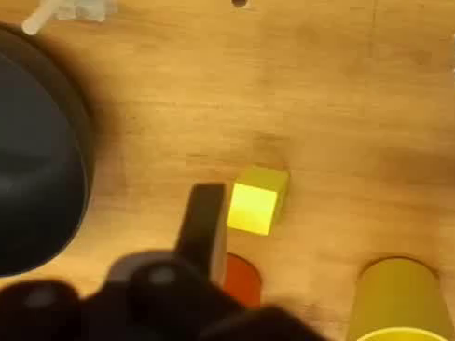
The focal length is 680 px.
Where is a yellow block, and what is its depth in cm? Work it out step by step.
Position in the image: (257, 198)
Edges: (250, 233), (263, 166)
Size in pixels = sqrt((263 - 250)^2 + (233 - 166)^2) = 68 px
Physical size ≈ 4.4 cm
Depth = focal length * physical size / size in pixels = 680 * 4.4 / 68 = 44.0 cm
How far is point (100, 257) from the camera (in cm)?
50.7
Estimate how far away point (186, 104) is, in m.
0.441
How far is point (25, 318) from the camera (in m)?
0.102
